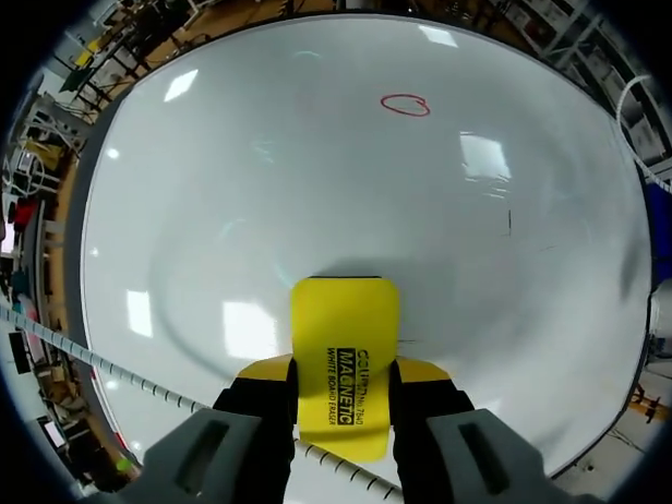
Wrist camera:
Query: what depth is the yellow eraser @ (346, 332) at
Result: 0.091 meters
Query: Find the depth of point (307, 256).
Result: 0.130 meters
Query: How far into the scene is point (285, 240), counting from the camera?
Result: 0.132 meters
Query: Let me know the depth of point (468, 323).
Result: 0.117 meters
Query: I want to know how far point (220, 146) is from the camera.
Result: 0.143 meters
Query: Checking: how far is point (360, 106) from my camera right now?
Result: 0.136 meters
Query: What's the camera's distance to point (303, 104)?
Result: 0.140 meters
